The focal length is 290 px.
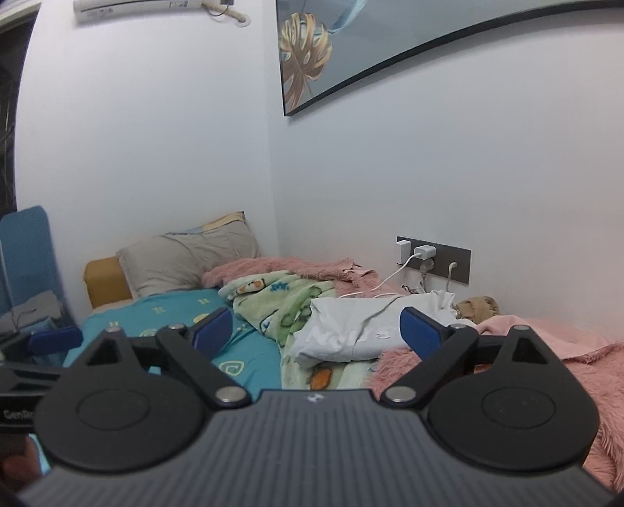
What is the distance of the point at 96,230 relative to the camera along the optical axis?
3.869 ft

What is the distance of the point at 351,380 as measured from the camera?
389 mm

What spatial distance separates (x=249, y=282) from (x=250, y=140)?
0.91 meters

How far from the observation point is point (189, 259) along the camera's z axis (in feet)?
4.07

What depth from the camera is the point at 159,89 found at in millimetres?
1249

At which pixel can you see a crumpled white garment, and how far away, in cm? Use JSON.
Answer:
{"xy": [359, 328], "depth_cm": 45.4}

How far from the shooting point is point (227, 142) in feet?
4.87

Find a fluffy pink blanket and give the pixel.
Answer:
(566,351)

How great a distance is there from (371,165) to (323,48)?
20.33 inches

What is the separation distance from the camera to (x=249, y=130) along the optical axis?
1.53 meters

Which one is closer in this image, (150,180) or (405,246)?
(405,246)

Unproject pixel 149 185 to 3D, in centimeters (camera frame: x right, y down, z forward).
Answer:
(-85.4, -27.8, 130.1)

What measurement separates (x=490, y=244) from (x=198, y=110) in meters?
1.49

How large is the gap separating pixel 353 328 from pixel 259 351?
1.278 ft

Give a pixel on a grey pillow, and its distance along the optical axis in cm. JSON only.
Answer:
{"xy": [187, 257], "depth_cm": 123.9}

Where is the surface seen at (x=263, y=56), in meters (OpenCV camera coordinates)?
(-0.317, -1.100, 1.482)

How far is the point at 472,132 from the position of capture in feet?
1.80

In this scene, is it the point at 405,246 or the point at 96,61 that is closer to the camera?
the point at 405,246

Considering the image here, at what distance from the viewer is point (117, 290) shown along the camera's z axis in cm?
112.0

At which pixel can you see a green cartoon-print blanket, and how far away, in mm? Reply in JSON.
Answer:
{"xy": [289, 304], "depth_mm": 788}

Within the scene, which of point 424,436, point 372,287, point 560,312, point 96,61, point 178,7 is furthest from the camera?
point 178,7

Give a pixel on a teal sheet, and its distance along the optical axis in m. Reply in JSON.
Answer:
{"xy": [176, 312], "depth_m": 0.981}
